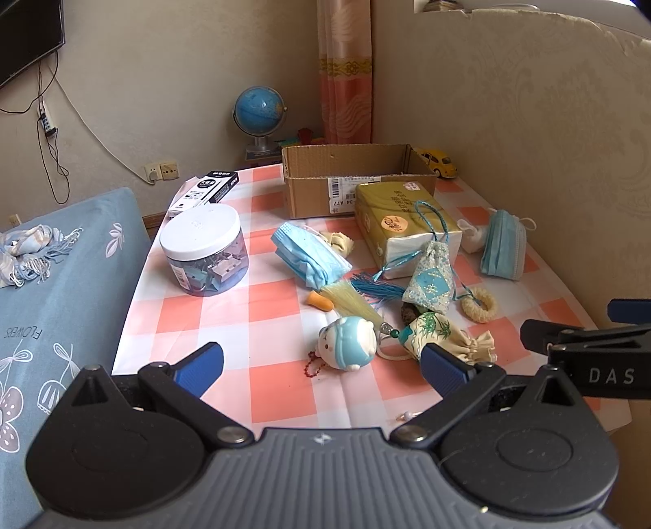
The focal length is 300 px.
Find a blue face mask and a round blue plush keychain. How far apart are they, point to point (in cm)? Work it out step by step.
Blue face mask: at (309, 256), depth ≈ 32.3 cm
Round blue plush keychain: at (348, 342), depth ≈ 23.6 cm
Gap across the image ≈ 8.0 cm
Depth gap = 32.3 − 23.6 = 8.7 cm
Total distance = √(gap across the image² + depth gap²) = √(8.0² + 8.7²) = 11.8 cm
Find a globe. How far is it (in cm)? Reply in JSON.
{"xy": [261, 112], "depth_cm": 105.1}
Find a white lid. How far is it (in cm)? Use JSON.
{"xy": [204, 248], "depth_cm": 30.3}
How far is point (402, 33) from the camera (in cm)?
60.5
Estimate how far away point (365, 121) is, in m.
0.962
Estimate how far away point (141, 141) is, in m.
1.159
